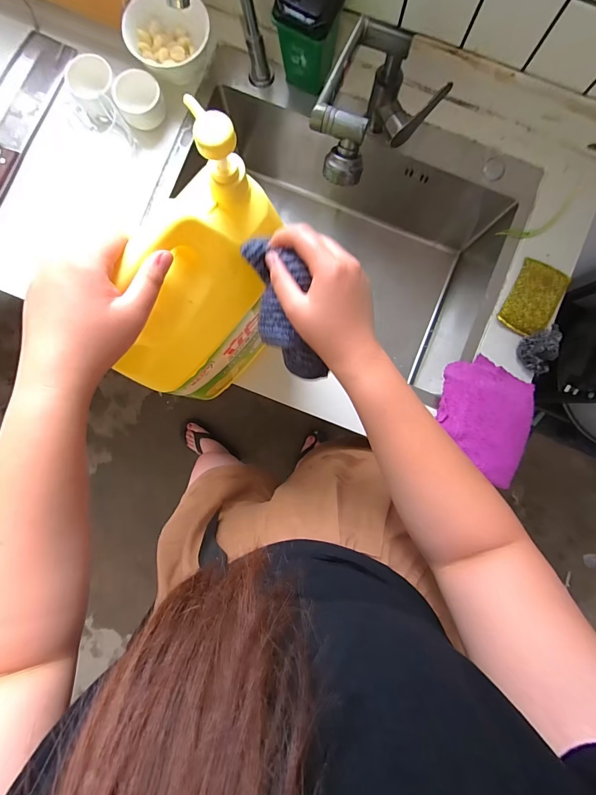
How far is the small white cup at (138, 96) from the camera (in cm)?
53.4
